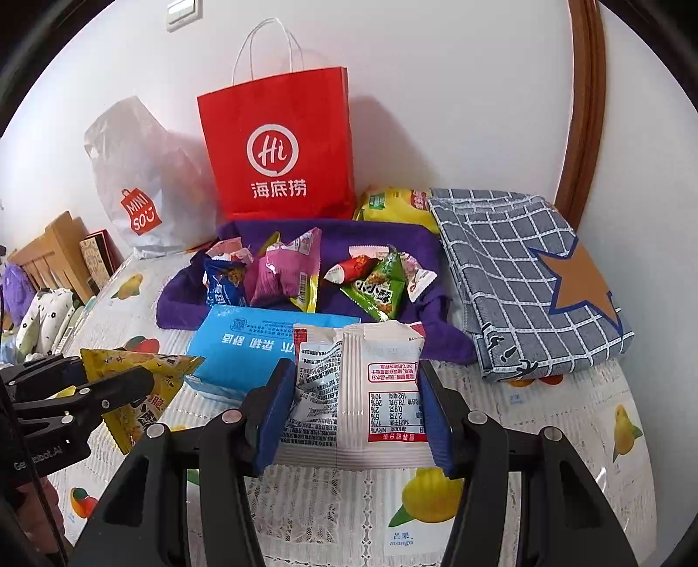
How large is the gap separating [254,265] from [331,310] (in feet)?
0.35

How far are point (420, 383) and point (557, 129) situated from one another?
1.978ft

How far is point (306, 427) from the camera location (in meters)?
0.10

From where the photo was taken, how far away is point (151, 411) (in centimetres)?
12.6

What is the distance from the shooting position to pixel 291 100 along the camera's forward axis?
0.934 feet

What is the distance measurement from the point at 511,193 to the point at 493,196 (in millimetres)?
43

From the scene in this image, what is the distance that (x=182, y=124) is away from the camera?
390 mm

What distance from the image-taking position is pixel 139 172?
29.5cm

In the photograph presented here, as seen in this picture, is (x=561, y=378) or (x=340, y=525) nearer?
(x=340, y=525)

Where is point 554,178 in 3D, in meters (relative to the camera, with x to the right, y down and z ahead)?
(0.440, -0.261, 0.428)

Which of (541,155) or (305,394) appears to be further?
(541,155)

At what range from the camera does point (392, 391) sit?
0.326 feet

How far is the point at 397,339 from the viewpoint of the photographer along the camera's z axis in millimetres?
122

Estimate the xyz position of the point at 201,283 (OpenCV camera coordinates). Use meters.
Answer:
(-0.218, -0.019, 0.339)

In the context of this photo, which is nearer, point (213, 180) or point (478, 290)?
point (478, 290)

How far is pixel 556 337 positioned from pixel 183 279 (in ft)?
1.57

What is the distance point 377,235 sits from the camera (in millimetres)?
400

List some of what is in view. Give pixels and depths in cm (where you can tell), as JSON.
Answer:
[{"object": "purple cloth", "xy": [414, 236], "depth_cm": 38.4}, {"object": "pink packet", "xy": [284, 275], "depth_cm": 28.7}, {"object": "white Miniso plastic bag", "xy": [135, 183]}, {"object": "yellow bag", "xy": [393, 203], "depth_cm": 42.4}, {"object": "blue packet", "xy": [225, 284], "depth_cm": 28.4}, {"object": "white snack packet", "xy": [371, 393], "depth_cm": 10.0}]
